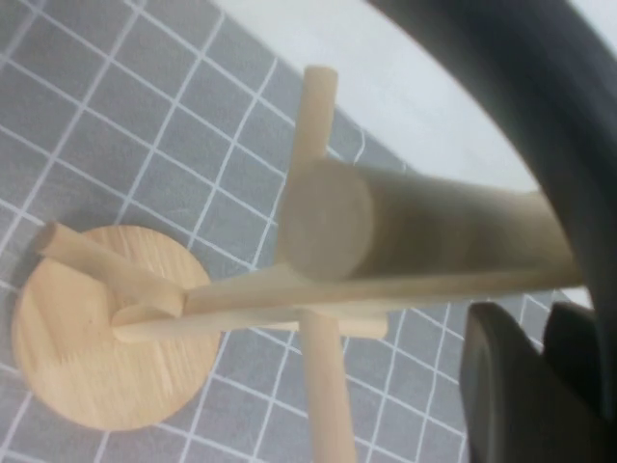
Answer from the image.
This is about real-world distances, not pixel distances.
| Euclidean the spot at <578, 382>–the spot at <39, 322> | 299 mm. |
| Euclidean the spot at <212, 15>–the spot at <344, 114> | 136 mm. |
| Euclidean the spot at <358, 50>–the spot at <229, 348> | 245 mm. |
